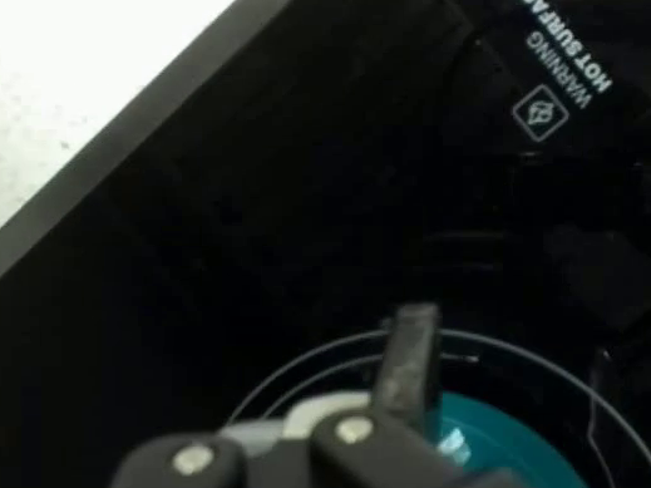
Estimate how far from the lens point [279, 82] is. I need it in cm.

Looks like 24.3 cm.

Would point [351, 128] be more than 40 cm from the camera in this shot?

No

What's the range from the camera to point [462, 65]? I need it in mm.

Point [462, 65] sits about 225 mm away.

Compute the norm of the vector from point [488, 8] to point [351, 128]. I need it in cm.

Estimated: 4.7 cm.

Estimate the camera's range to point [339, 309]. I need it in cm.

25.1 cm or so.

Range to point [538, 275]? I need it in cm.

It's 23.0 cm away.

